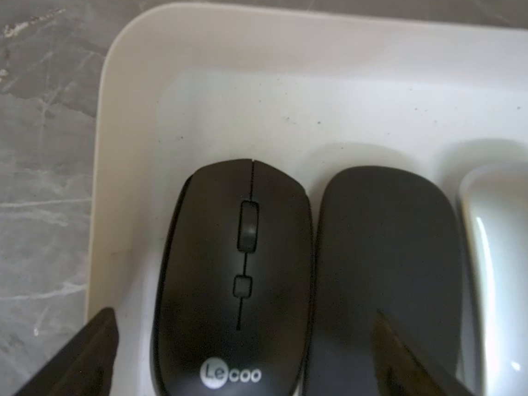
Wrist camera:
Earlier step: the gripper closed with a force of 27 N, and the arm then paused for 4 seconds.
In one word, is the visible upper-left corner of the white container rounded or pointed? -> Rounded
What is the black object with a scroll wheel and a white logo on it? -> a computer mouse
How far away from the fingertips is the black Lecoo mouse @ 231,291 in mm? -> 14 mm
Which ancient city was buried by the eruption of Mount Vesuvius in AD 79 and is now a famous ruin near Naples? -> Pompeii
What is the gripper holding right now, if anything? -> The gripper's fingers are apart and it doesn't appear to be holding anything.
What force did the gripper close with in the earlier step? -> The gripper closed with a force of 27 N.
